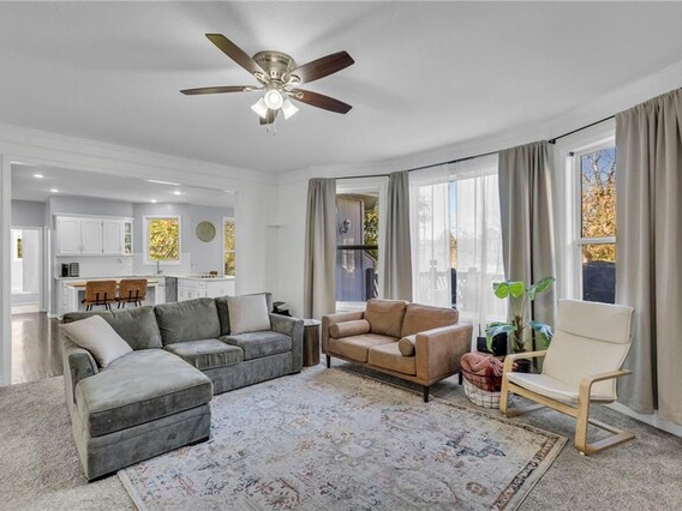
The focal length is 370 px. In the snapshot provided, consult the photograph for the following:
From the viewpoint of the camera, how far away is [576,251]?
11.8ft

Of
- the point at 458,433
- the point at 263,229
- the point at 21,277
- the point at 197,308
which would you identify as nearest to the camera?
the point at 458,433

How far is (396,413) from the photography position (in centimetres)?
310

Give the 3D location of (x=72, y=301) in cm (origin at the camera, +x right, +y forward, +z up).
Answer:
(-528, 722, -91)

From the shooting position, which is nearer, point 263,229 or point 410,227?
point 410,227

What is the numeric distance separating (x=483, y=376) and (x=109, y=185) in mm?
6865

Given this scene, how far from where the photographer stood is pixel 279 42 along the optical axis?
2263mm

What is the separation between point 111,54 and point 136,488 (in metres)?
2.71

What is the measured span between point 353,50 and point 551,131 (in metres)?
2.41

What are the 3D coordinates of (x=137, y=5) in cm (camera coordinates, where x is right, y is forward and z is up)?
(-108, 194, 133)

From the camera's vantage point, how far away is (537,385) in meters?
2.76

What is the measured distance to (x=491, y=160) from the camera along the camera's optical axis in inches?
164

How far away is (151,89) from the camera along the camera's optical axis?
9.68 feet

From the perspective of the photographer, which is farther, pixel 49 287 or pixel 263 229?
pixel 49 287

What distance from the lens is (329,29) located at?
2.14m

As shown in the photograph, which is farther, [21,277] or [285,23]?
[21,277]

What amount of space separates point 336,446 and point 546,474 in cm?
133

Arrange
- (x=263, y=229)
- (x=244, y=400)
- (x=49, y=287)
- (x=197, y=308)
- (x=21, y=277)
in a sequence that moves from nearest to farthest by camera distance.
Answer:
1. (x=244, y=400)
2. (x=197, y=308)
3. (x=263, y=229)
4. (x=49, y=287)
5. (x=21, y=277)

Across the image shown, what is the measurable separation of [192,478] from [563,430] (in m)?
2.65

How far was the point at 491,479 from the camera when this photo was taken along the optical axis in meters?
2.17

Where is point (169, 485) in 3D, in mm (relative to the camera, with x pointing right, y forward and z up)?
(-995, 2131, -1340)

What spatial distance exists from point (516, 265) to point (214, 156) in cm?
402

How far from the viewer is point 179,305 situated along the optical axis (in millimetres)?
4027
